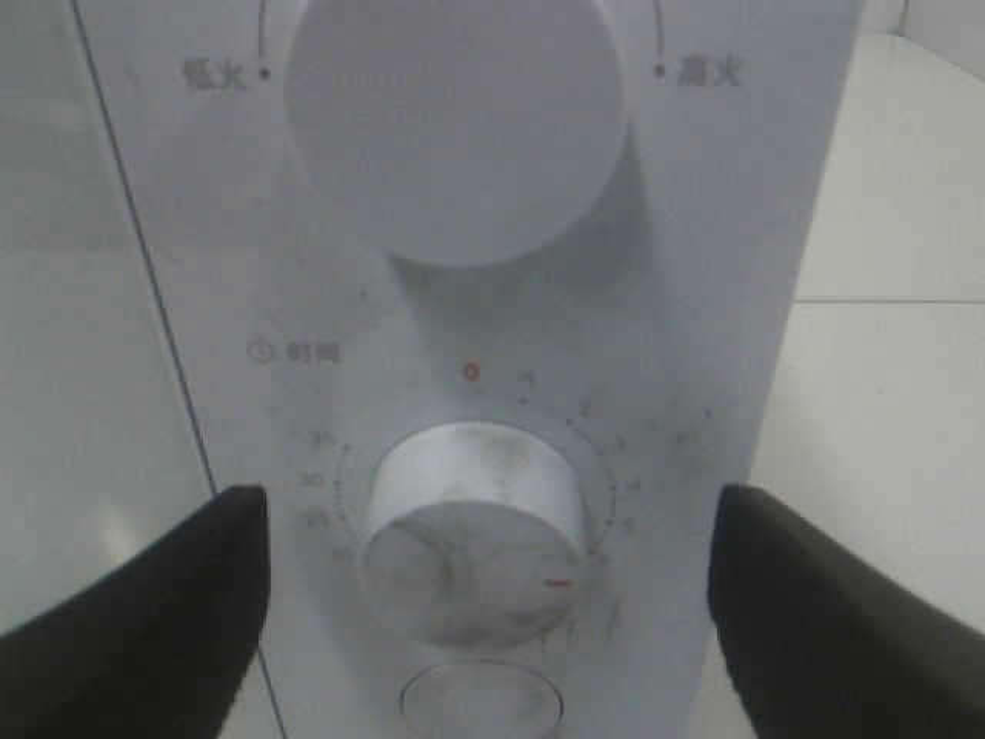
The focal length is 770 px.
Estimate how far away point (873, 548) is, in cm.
26.8
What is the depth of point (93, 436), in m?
0.130
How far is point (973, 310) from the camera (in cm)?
39.7
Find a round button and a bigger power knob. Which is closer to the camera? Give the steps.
Round button: at (482, 702), depth ~ 16.8 cm
Bigger power knob: at (456, 122), depth ~ 8.2 cm
Comparison: 8.2 < 16.8
Answer: bigger power knob
